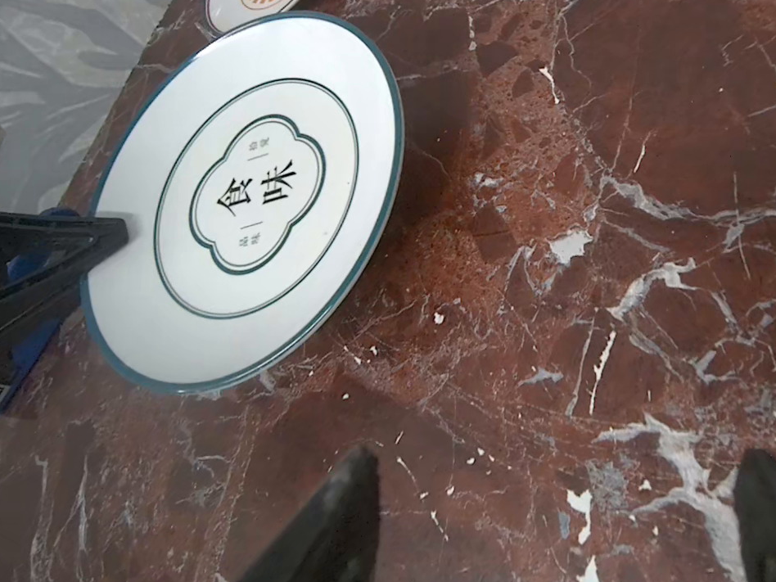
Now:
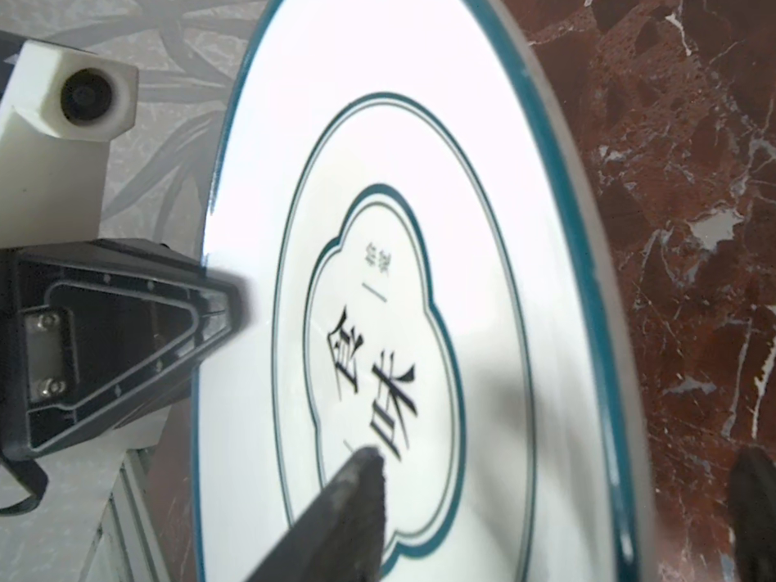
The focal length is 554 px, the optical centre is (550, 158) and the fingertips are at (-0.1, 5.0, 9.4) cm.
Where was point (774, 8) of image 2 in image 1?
[625, 75]
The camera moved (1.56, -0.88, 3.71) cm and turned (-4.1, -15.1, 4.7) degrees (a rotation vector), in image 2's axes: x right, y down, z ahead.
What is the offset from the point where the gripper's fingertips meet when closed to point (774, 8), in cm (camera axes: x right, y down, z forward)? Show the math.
In image 1: (625, 75)
Lens distortion: small
Without the rotation = (625, 75) rotated by (4.1, 15.1, -4.7) degrees = (775, 13)
Parallax in y = 13 - 8 = 5 px, too small to triangulate
Depth by eye: about 23.1 cm
Right of the camera: about 9.4 cm
Down from the camera: about -5.9 cm
Offset = (right, down, depth) - fingertips = (9.4, -5.9, 23.1) - (-0.1, 5.0, 9.4) = (9.5, -10.9, 13.7) cm
Would closing now pinch that exact spot? no
